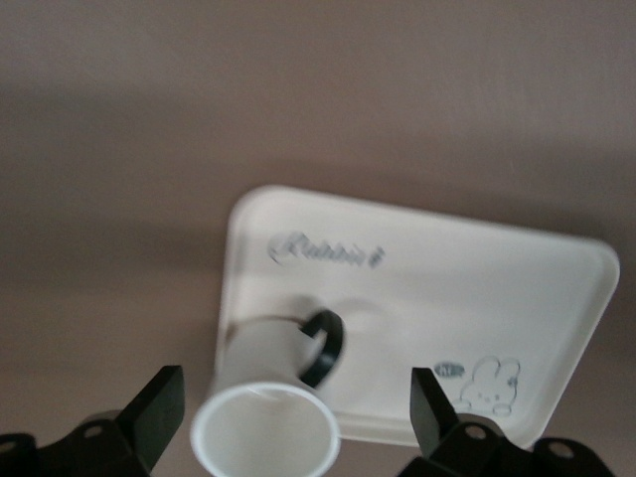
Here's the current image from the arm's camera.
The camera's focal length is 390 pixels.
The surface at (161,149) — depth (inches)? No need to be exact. 11 in
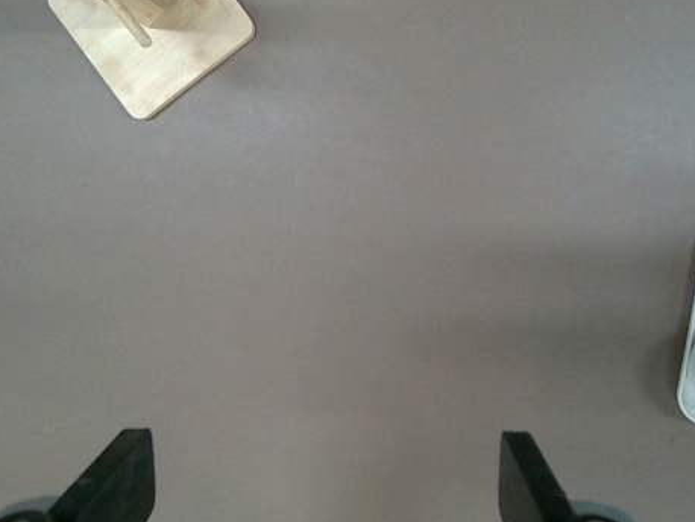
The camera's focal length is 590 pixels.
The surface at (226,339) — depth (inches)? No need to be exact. 26 in
